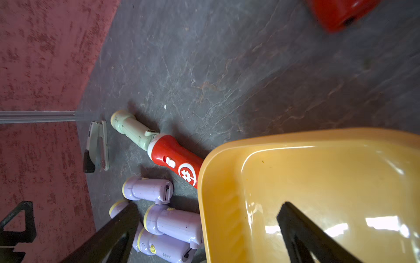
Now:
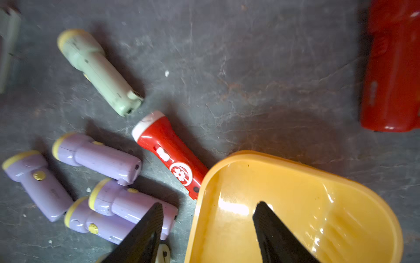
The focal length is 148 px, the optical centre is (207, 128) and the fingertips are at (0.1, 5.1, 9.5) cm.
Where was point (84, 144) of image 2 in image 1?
[136, 182]
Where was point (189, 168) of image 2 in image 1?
[191, 166]
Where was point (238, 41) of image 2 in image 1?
[193, 52]
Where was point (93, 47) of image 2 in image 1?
[125, 116]
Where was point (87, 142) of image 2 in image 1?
[138, 180]
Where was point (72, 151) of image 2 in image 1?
[130, 189]
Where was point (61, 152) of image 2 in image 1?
[125, 192]
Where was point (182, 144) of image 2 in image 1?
[184, 151]
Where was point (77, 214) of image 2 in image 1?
[143, 238]
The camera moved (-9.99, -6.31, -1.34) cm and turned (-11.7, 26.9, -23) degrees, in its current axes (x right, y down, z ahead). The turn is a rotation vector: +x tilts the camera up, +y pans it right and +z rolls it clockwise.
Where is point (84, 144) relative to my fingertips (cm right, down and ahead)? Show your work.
Same point in image 1: (136, 182)
Lens distortion: small
Corrected for the turn = (136, 182) rotated by (11.7, -26.9, 23) degrees = (2, 104)
Shift in x = 2 - 84 = -82 px
Pixels from centre = 2 - 207 = -205 px
Depth = (focal length * move right - pixels from centre * move ahead) / shift = (148 * (-9.99) - (-205) * (-1.34)) / (-82) = (-1478.52 - 274.7) / (-82) = -1753.22 / (-82) = 21.4 cm
Right of the camera = (x - centre x) * depth / focal length = (84 - 207) * 21.4 / 148 = -17.8 cm
Down from the camera = (y - centre y) * depth / focal length = (144 - 128) * 21.4 / 148 = 2.3 cm
From the fingertips = (right, down, depth) - fingertips = (-17.8, 2.3, 21.4) - (0.1, 5.1, 9.5) = (-17.9, -2.8, 11.9) cm
Between the fingers? no
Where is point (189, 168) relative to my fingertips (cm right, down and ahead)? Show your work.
Same point in image 1: (191, 166)
Lens distortion: small
Corrected for the turn = (191, 166) rotated by (11.7, -26.9, 23) degrees = (103, 113)
Shift in x = 103 - 189 = -86 px
Pixels from centre = 103 - 207 = -104 px
Depth = (focal length * move right - pixels from centre * move ahead) / shift = (148 * (-9.99) - (-104) * (-1.34)) / (-86) = (-1478.52 - 139.36) / (-86) = -1617.88 / (-86) = 18.8 cm
Right of the camera ~ -2.3 cm
Down from the camera ~ 4.7 cm
From the fingertips = (right, down, depth) - fingertips = (-2.3, 4.7, 18.8) - (0.1, 5.1, 9.5) = (-2.4, -0.4, 9.3) cm
Between the fingers? no
